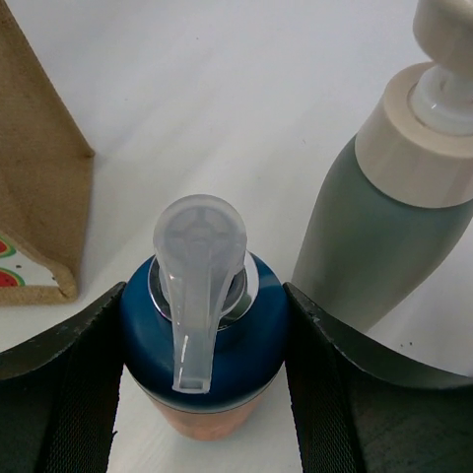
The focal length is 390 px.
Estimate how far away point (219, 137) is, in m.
0.333
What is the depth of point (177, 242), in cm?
8.8
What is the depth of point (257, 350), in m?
0.111
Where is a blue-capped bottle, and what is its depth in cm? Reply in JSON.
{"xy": [203, 310], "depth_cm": 9.0}
